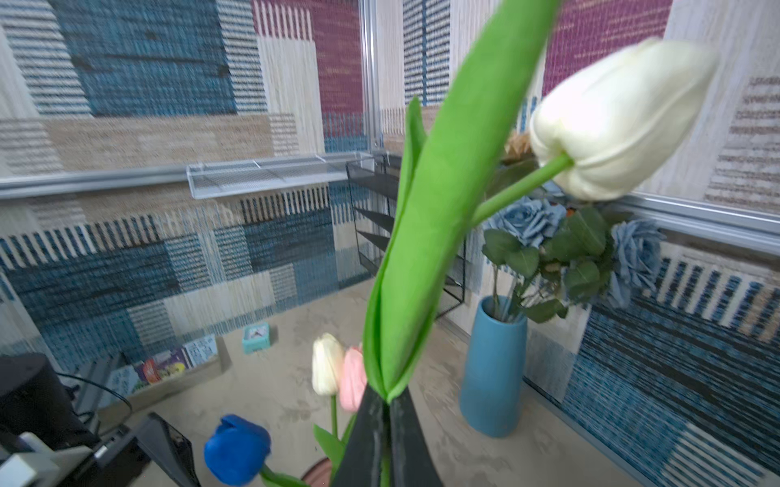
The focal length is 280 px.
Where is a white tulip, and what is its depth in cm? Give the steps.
Location: (329, 350)
Opposite edges: (312, 363), (343, 365)
Size in pixels = √((343 − 312)² + (365 − 363)²) = 31 px
Actual size ≈ 2.5 cm
Distance from the camera = focal length × actual size ÷ size in pixels = 280 × 2.5 ÷ 31 = 22.6 cm
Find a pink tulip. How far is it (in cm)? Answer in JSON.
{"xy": [353, 376], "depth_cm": 21.2}
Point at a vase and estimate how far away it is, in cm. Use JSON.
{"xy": [497, 345], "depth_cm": 40.4}
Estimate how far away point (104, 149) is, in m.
0.556
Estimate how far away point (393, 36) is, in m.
0.686
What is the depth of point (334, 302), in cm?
83.5
